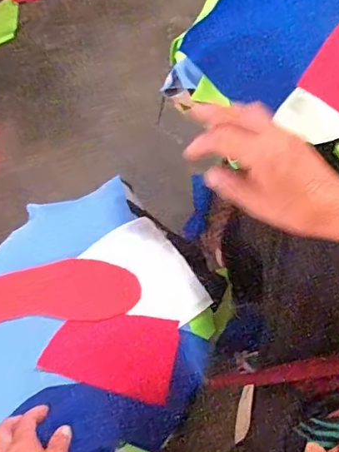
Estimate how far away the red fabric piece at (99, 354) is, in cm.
59.4
